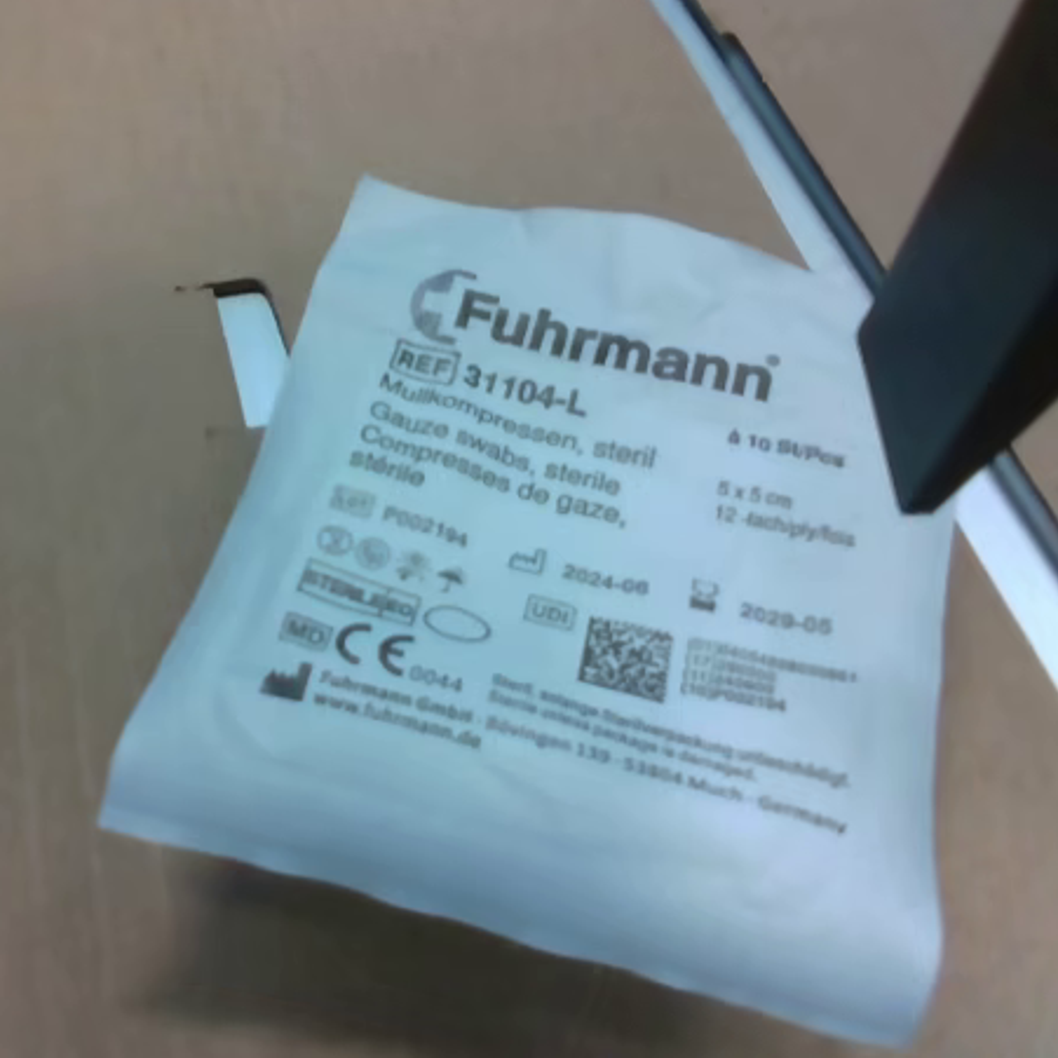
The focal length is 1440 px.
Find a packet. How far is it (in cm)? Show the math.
Location: (554, 658)
Edges: (247, 485), (940, 681)
Size in the image = sqrt((940 - 247)**2 + (681 - 485)**2) = 720 px
True size ~ 7.2 cm
Depth = focal length * true size / size in the image = 1440 * 7.2 / 720 = 14.4 cm
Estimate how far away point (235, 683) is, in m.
0.14
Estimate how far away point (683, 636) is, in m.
0.14
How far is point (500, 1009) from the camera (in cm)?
14.7
